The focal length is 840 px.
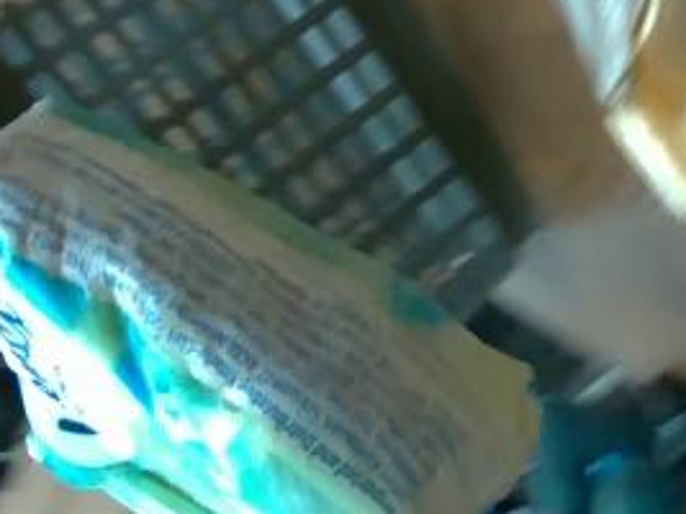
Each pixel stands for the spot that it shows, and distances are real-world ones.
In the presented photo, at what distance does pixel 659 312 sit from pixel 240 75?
32.3 centimetres

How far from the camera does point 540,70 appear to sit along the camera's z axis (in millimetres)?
455

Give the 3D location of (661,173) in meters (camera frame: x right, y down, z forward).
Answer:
(0.115, -0.030, 0.292)

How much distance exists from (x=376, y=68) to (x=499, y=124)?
9.8 centimetres

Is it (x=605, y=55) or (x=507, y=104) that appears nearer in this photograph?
(x=605, y=55)

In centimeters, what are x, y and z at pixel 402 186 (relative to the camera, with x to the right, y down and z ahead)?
(4.5, -5.2, 61.3)

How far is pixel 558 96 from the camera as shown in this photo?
457 millimetres

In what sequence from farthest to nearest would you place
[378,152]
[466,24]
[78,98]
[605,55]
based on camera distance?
[378,152] → [78,98] → [466,24] → [605,55]

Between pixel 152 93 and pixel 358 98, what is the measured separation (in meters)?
0.140

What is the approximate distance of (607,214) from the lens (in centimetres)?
50.5

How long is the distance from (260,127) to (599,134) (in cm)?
24.3

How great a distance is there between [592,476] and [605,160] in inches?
8.75

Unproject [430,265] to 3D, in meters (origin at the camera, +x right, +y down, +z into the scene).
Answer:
(0.067, 0.007, 0.626)

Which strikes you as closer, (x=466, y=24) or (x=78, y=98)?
(x=466, y=24)

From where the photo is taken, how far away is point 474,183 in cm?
62.7

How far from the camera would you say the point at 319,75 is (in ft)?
1.935

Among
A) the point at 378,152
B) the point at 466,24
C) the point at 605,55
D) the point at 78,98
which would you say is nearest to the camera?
the point at 605,55

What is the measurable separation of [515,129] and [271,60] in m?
0.174

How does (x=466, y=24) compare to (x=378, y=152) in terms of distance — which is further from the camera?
(x=378, y=152)

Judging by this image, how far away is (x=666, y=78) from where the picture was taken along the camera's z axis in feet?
0.919

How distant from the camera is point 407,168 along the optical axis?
61.2cm

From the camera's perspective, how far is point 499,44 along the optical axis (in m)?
0.484

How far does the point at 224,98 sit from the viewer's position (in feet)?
1.900
